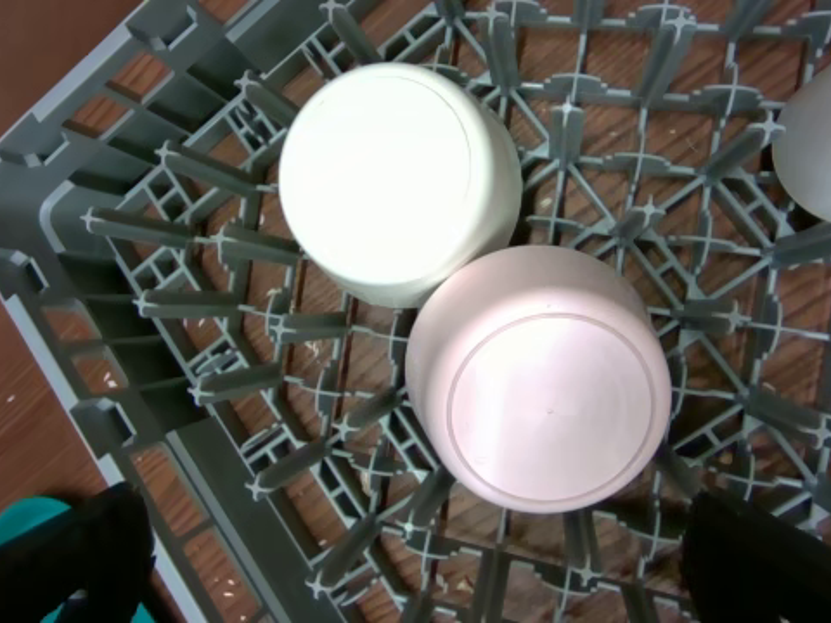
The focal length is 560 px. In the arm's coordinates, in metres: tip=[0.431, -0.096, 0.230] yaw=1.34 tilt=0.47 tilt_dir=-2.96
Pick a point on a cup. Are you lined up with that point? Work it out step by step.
Cup: pixel (537, 379)
Where the gripper would land: (483, 398)
Error right in the picture ≈ 0.021 m
Error up in the picture ≈ 0.008 m
Picture right, in the arm's axes = (cos(yaw), sin(yaw)) = (cos(1.34), sin(1.34)) = (0.229, 0.973)
Picture up, in the arm's axes = (-sin(yaw), cos(yaw)) = (-0.973, 0.229)
Move = error right × picture right + error up × picture up = 0.021 × (0.229, 0.973) + 0.008 × (-0.973, 0.229) = (-0.003, 0.022) m
New position = tip + move = (0.431, -0.096) + (-0.003, 0.022) = (0.428, -0.074) m
Distance to move = √((-0.003)² + 0.022²) = 0.022 m
Lined up (within 0.02 m)? 0.022 ≥ 0.02, so no
